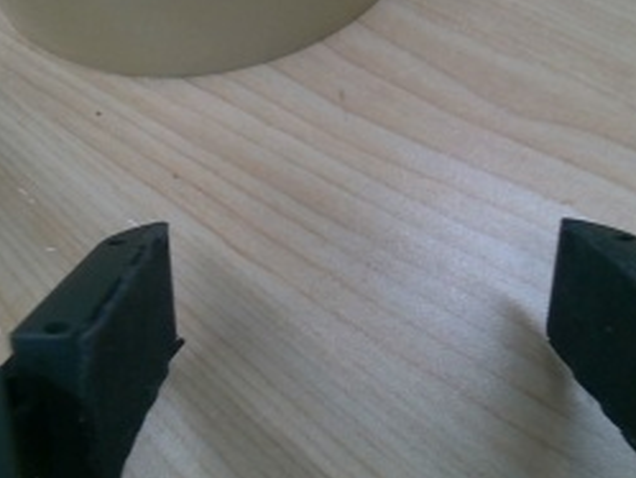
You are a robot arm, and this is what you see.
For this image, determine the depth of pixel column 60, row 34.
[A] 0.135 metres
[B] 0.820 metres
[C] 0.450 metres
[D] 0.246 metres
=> A
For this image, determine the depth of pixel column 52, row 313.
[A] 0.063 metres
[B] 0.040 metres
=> A
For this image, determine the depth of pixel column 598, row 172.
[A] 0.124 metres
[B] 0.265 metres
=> A
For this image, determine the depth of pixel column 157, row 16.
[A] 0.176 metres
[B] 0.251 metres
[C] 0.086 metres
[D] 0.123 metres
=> D
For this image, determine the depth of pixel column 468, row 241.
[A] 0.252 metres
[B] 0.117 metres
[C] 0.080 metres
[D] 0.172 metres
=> B
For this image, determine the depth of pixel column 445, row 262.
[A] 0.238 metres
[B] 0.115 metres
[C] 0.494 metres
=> B
